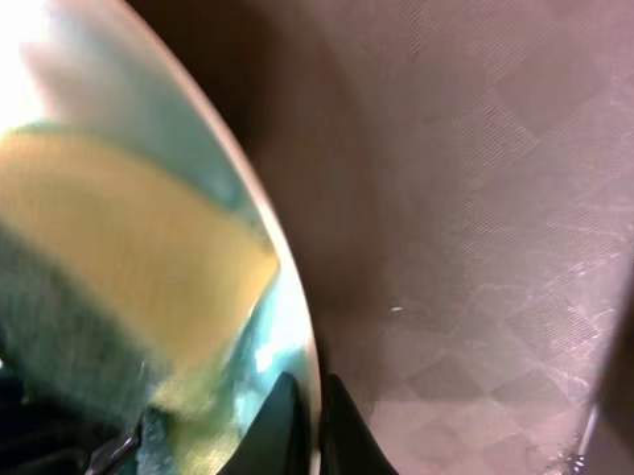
**Q: distance between the surface at x=493, y=378 and the surface at x=440, y=63? Measure in meters. Number only.**
0.063

**what is distance of the surface at x=481, y=290 to the camera
Measure in meters. Number only.**
0.083

**How far does the surface at x=595, y=451 sit from the surface at x=423, y=165? Measure in meters. Number only.**
0.071

**What's the distance to the surface at x=73, y=50 from the camera position? Measure in meters. Number only.**
0.080

**Depth estimate for the surface at x=493, y=378, please. Measure in meters. Number only.**
0.089

**Check whether the distance from the camera to the surface at x=371, y=230 is below 0.06 metres.**
no

**How far apart are the surface at x=73, y=50 and the surface at x=481, y=290 in real space, point to point? Measure in meters. Number only.**
0.091

